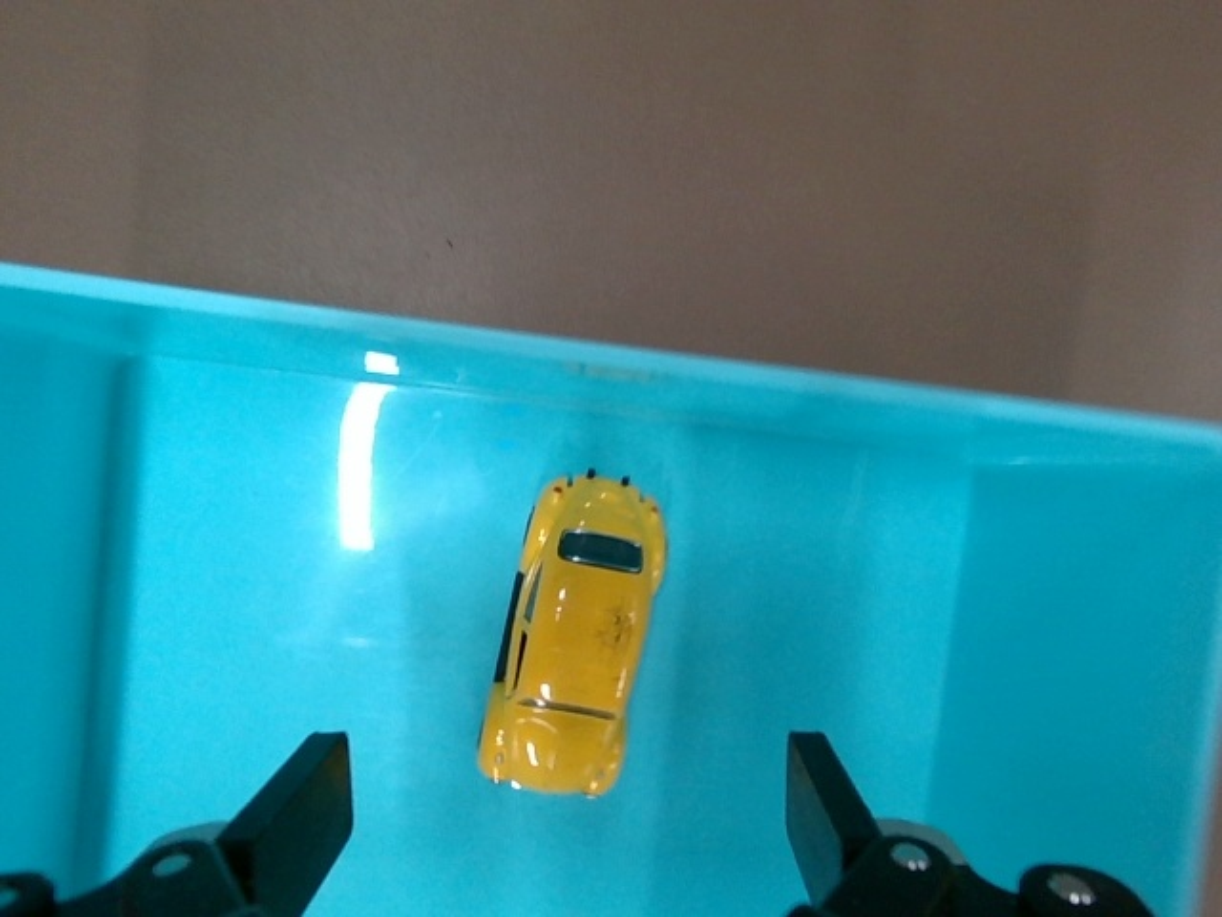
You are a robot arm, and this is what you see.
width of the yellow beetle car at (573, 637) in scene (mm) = 40
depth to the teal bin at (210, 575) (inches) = 9.5
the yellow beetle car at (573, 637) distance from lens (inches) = 8.3
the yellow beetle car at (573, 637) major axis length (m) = 0.095
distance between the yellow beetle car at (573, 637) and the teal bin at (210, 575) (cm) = 12.6
